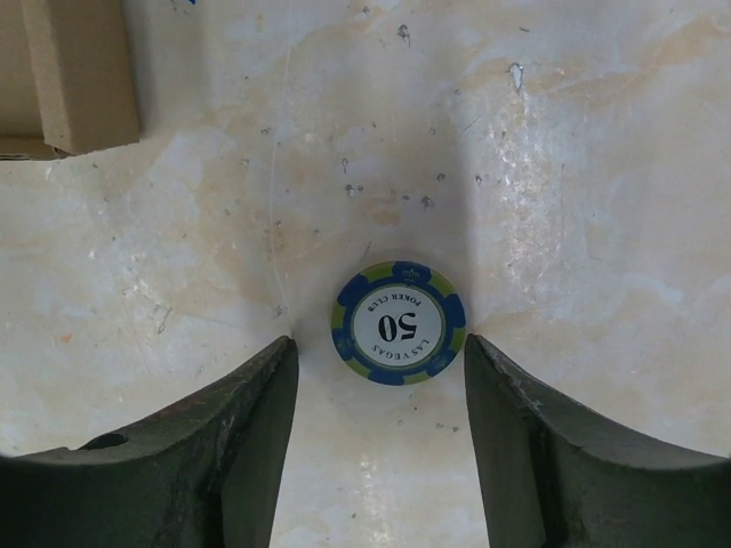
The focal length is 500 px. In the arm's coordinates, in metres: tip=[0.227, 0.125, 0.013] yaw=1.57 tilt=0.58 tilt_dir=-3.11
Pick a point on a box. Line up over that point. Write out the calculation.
Box: pixel (22, 91)
Where the gripper would land: (381, 345)
Offset right in the picture ≈ -0.091 m
Offset up in the picture ≈ 0.071 m
Picture right, in the arm's axes = (cos(yaw), sin(yaw)) = (cos(1.57), sin(1.57)) = (0.001, 1.000)
Picture up, in the arm's axes = (-sin(yaw), cos(yaw)) = (-1.000, 0.001)
Move = offset right × picture right + offset up × picture up = -0.091 × (0.001, 1.000) + 0.071 × (-1.000, 0.001) = (-0.071, -0.091) m
Target = tip + move = (0.227, 0.125) + (-0.071, -0.091) = (0.156, 0.034) m
Distance to move = √((-0.071)² + (-0.091)²) = 0.115 m
Lined up before the move (within 0.02 m)? 0.115 ≥ 0.02, so no
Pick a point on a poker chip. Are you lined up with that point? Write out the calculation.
Poker chip: pixel (399, 311)
Where the gripper would land: (381, 345)
Offset right in the picture ≈ 0.005 m
Offset up in the picture ≈ 0.012 m
Picture right, in the arm's axes = (cos(yaw), sin(yaw)) = (cos(1.57), sin(1.57)) = (0.001, 1.000)
Picture up, in the arm's axes = (-sin(yaw), cos(yaw)) = (-1.000, 0.001)
Move = offset right × picture right + offset up × picture up = 0.005 × (0.001, 1.000) + 0.012 × (-1.000, 0.001) = (-0.012, 0.005) m
Target = tip + move = (0.227, 0.125) + (-0.012, 0.005) = (0.215, 0.130) m
Distance to move = √((-0.012)² + 0.005²) = 0.013 m
Lined up (within 0.02 m)? 0.013 < 0.02, so yes
